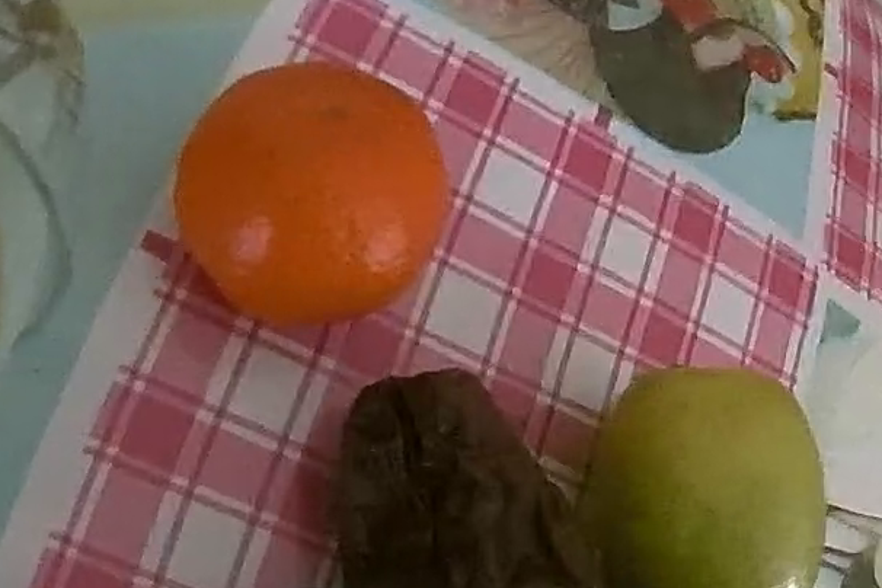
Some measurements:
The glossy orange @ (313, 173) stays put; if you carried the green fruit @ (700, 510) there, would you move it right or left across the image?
left
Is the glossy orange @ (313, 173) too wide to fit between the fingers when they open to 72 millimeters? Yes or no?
no
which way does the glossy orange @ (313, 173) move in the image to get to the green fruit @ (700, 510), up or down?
down
